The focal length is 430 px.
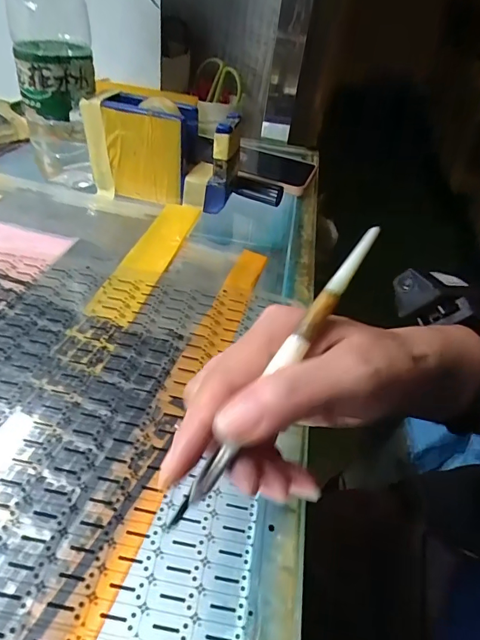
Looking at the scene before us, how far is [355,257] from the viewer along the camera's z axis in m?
0.191

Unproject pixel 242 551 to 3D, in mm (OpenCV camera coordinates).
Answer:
(1, 100, 187)

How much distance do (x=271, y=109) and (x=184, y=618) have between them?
24.20 inches

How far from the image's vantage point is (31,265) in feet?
1.001

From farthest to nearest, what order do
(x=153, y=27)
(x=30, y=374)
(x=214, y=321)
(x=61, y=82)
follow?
(x=153, y=27) > (x=61, y=82) > (x=214, y=321) > (x=30, y=374)

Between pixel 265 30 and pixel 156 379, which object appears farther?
pixel 265 30

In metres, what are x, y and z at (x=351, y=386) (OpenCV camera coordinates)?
(0.043, 0.025, 0.165)

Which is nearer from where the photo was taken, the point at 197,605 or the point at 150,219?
the point at 197,605

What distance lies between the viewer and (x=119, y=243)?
13.70 inches

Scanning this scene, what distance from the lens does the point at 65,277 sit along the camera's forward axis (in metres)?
0.300

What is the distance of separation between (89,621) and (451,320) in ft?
0.831

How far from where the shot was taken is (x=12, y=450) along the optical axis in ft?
0.655

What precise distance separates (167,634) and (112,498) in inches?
2.27

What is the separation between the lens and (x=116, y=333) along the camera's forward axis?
0.870 feet

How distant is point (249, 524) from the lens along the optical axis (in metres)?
0.195

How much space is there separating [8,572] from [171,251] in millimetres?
235

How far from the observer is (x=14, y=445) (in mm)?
202

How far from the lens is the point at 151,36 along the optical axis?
0.492 metres

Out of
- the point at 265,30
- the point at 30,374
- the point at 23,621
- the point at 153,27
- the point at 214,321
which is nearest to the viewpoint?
the point at 23,621

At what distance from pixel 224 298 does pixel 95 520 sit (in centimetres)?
16.2

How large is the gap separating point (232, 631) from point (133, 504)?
6.4 centimetres

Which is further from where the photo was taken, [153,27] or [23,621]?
[153,27]

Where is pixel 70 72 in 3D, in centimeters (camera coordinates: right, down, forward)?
(-13.9, -20.3, 35.3)
